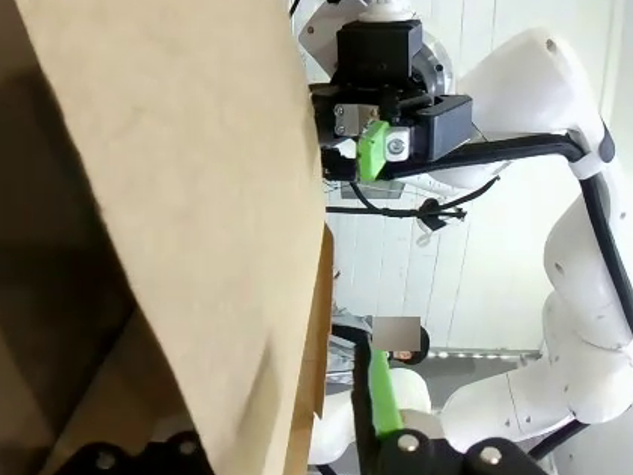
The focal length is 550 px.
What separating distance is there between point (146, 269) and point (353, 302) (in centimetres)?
371.3

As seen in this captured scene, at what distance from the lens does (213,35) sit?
0.489 ft

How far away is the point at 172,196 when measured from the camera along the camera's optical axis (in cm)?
11.0

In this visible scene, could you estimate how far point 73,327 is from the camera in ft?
0.65

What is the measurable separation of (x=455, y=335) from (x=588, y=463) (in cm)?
136.7

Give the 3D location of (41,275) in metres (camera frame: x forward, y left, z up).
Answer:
(0.171, 0.094, -0.014)

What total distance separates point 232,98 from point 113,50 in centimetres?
7.1

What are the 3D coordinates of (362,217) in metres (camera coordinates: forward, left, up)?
(3.427, -0.291, 0.122)

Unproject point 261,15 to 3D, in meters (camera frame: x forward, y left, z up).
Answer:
(0.212, 0.022, 0.091)

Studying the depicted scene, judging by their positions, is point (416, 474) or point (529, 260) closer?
point (416, 474)

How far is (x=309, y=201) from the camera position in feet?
0.88

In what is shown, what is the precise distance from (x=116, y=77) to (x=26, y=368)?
4.77 inches

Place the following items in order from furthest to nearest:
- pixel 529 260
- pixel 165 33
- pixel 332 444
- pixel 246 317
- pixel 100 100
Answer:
pixel 529 260 → pixel 332 444 → pixel 246 317 → pixel 165 33 → pixel 100 100

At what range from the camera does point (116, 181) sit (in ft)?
0.29

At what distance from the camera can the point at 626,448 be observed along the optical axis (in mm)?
2465

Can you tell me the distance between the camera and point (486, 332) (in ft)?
12.58

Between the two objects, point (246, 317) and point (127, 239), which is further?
point (246, 317)

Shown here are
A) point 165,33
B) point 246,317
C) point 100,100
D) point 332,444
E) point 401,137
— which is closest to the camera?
point 100,100

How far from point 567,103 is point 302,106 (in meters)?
0.27

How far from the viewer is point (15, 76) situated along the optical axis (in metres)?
0.14

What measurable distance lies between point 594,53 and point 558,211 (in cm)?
103.3

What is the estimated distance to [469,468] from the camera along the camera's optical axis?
109 millimetres

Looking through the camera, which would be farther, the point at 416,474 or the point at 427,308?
the point at 427,308
